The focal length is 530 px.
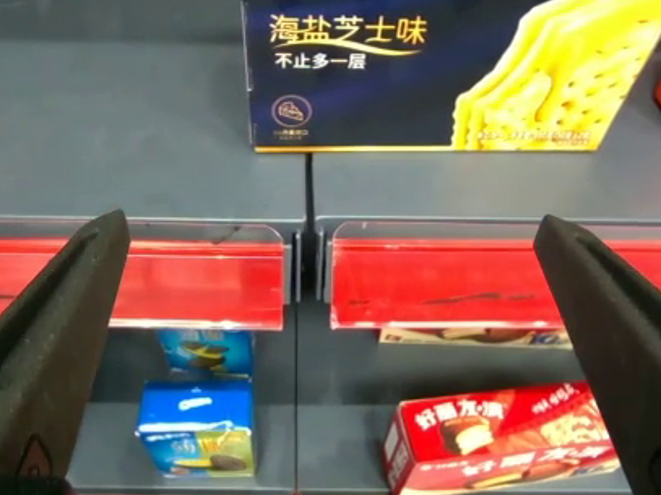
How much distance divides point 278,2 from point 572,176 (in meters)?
0.144

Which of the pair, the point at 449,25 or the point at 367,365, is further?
the point at 367,365

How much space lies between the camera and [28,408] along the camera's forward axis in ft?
0.236

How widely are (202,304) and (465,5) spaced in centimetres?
15.5

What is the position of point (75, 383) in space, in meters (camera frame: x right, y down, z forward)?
(-0.043, 0.023, 0.088)

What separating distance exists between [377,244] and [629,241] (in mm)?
102

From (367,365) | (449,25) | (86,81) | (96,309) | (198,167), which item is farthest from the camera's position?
(367,365)

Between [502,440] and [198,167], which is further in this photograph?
[502,440]

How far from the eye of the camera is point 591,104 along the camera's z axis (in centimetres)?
22.8

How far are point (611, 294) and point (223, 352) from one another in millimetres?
486

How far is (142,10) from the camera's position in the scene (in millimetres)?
326

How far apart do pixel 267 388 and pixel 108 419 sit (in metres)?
0.174

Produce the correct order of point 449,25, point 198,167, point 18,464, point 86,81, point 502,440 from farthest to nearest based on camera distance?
point 502,440
point 86,81
point 198,167
point 449,25
point 18,464

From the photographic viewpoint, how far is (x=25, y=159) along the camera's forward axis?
235 millimetres

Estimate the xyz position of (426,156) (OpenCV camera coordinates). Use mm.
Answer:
(42, -41, 240)

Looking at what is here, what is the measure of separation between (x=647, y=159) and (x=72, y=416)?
25.3 cm

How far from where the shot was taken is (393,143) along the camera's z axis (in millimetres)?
238

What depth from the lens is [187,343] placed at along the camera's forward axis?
539mm

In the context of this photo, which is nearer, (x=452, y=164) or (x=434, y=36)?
(x=434, y=36)

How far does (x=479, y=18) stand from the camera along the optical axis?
0.647 ft

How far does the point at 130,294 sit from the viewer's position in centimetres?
21.9

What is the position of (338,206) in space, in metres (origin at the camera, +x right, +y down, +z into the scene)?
(0.003, -0.017, 0.218)

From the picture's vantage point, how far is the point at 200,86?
0.276 meters
